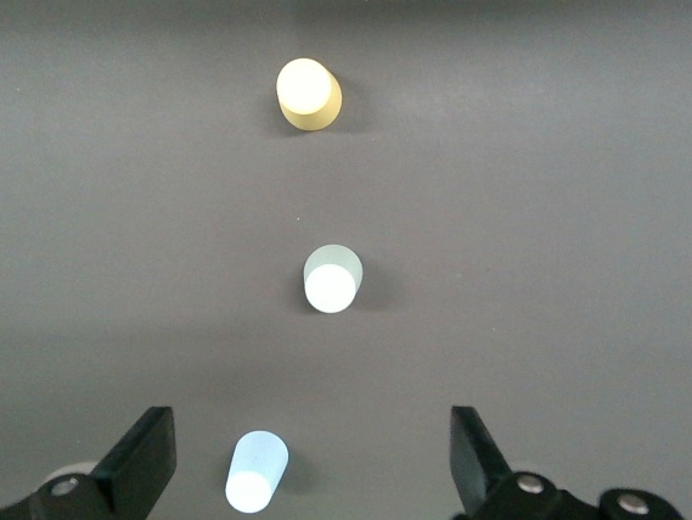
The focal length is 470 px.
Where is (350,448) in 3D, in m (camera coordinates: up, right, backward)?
(-0.263, 0.006, -0.657)

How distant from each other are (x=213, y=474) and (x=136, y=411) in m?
0.142

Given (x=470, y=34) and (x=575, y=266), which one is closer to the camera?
(x=470, y=34)

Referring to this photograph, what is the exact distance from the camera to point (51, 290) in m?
0.620

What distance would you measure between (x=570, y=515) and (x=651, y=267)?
0.612 metres

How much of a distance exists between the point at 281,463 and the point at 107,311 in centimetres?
31.2

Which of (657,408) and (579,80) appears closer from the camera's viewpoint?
(579,80)

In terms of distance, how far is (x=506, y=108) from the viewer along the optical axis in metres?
0.574

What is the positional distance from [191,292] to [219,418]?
0.598 feet

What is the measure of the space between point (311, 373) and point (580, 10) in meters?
0.556

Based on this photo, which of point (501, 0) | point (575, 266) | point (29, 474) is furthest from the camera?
point (29, 474)

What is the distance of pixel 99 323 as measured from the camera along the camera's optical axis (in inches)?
24.70

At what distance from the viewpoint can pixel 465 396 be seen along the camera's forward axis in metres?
0.641

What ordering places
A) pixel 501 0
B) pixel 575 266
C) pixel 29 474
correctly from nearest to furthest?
pixel 501 0 → pixel 575 266 → pixel 29 474

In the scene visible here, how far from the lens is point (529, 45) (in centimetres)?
56.0

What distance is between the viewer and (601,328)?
0.622 meters

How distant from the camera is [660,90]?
1.865 ft

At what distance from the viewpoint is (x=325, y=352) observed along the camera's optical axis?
632 mm

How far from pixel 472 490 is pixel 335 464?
58.5 centimetres

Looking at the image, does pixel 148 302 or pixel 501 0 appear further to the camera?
pixel 148 302

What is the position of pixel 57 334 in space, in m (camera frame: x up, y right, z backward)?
(-0.102, -0.395, -0.631)

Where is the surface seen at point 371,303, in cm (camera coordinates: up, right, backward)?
(-5.7, 3.3, -61.9)

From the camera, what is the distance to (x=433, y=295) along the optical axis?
0.616 metres
